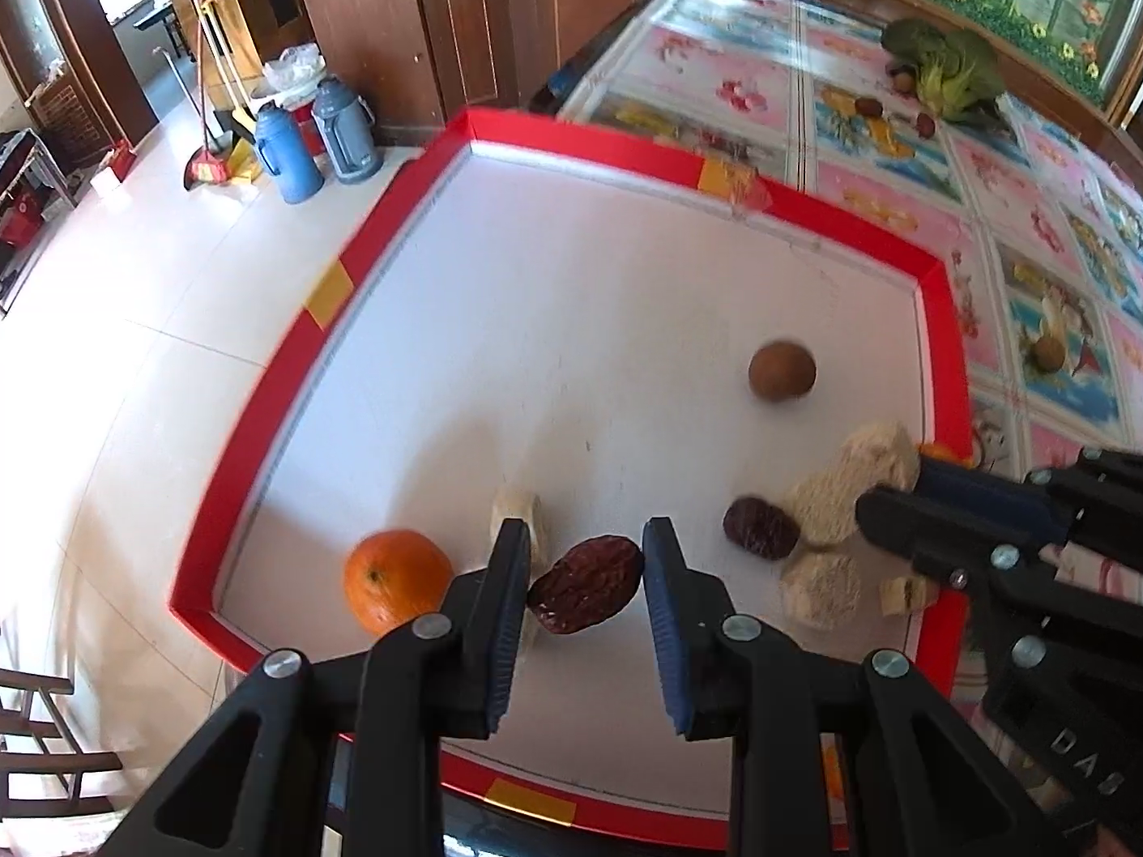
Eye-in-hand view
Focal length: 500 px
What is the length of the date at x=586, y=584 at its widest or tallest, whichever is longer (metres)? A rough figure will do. 0.03 metres
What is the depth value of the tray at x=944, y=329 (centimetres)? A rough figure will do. 19 centimetres
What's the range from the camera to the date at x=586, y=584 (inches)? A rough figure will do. 4 inches
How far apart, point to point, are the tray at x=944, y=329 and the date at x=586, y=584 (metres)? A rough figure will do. 0.20 metres
